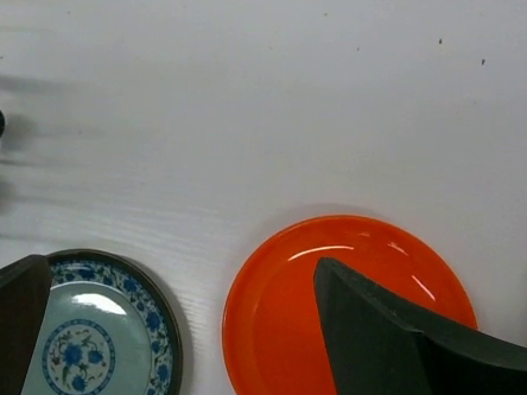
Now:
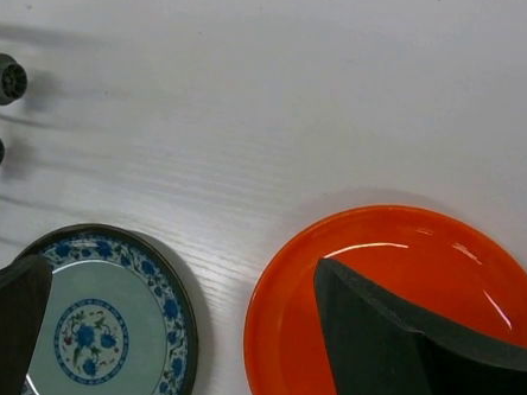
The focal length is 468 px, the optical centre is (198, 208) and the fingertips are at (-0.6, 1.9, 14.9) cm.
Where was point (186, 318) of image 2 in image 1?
[169, 327]
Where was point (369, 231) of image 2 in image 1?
[322, 237]
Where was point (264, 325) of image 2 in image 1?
[239, 326]
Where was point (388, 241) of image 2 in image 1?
[338, 244]
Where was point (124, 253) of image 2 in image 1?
[106, 274]
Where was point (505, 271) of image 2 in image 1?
[428, 260]
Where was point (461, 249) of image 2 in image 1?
[395, 247]
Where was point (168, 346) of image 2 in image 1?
[153, 355]
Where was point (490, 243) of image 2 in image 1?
[416, 240]
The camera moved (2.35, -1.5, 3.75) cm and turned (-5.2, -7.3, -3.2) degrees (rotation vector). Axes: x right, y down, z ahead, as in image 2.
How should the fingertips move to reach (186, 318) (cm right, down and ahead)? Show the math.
Match in image 1: (169, 327)
Lens distortion: small
With the camera's turn undone = (169, 327) rotated by (5.2, 7.3, 3.2) degrees = (223, 282)
Disparity in x = 223 - 186 = 37 px
Pixels from centre = 223 - 198 = 25 px
Depth = (focal length * move right - pixels from centre * move ahead) / disparity = (468 * 2.35 - 25 * 3.75) / 37 = (1099.8 - 93.75) / 37 = 1006.05 / 37 = 27.2 cm
Right of the camera = (x - centre x) * depth / focal length = (186 - 198) * 27.2 / 468 = -0.7 cm
Down from the camera = (y - centre y) * depth / focal length = (318 - 208) * 27.2 / 468 = 6.4 cm
From the fingertips = (right, down, depth) - fingertips = (-0.7, 6.4, 27.2) - (-0.6, 1.9, 14.9) = (-0.1, 4.5, 12.3) cm
Would closing now pinch that exact spot? no
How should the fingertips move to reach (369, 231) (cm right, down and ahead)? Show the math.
Match in image 1: (322, 237)
Lens distortion: small
With the camera's turn undone = (322, 237) rotated by (5.2, 7.3, 3.2) degrees = (387, 204)
Disparity in y = 204 - 231 = -27 px
Pixels from centre = 204 - 208 = -4 px
Depth = (focal length * move down - pixels from centre * move ahead) / disparity = (468 * (-1.5) - (-4) * 3.75) / (-27) = (-702 - (-15)) / (-27) = -687 / (-27) = 25.4 cm
Right of the camera = (x - centre x) * depth / focal length = (369 - 198) * 25.4 / 468 = 9.3 cm
Down from the camera = (y - centre y) * depth / focal length = (231 - 208) * 25.4 / 468 = 1.2 cm
From the fingertips = (right, down, depth) - fingertips = (9.3, 1.2, 25.4) - (-0.6, 1.9, 14.9) = (9.9, -0.7, 10.5) cm
Would closing now pinch that exact spot? no
